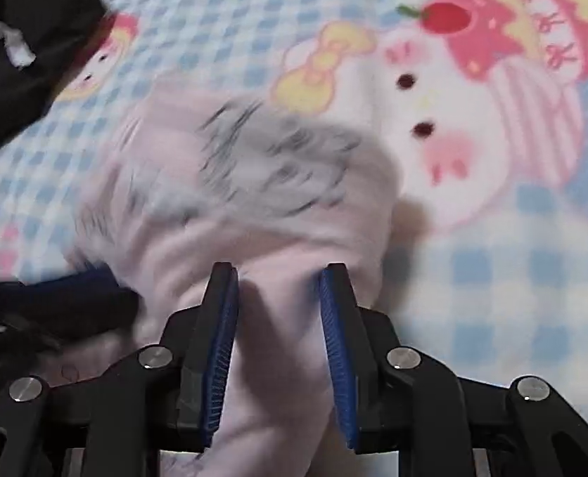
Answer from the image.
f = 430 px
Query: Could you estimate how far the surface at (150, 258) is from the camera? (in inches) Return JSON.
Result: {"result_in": 5.8}
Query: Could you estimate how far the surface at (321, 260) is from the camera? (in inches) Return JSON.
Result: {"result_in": 5.1}
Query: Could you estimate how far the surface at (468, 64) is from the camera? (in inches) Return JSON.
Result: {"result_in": 7.8}
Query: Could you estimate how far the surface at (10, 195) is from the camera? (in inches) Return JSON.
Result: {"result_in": 10.7}
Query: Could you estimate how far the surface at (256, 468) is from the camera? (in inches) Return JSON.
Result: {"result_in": 4.6}
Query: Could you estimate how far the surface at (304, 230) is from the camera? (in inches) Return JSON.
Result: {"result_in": 5.3}
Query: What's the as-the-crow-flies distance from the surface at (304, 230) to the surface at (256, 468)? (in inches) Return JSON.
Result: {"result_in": 3.0}
